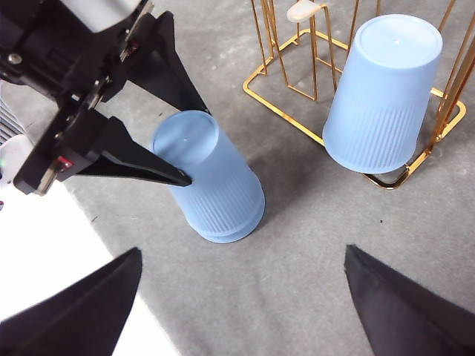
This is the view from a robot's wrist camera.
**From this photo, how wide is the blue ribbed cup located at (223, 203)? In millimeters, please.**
66 millimeters.

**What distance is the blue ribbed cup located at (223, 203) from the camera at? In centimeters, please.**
28.3 centimeters.

